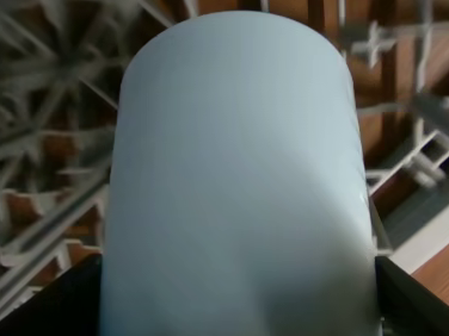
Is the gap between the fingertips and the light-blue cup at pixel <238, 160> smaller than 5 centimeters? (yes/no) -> Yes.
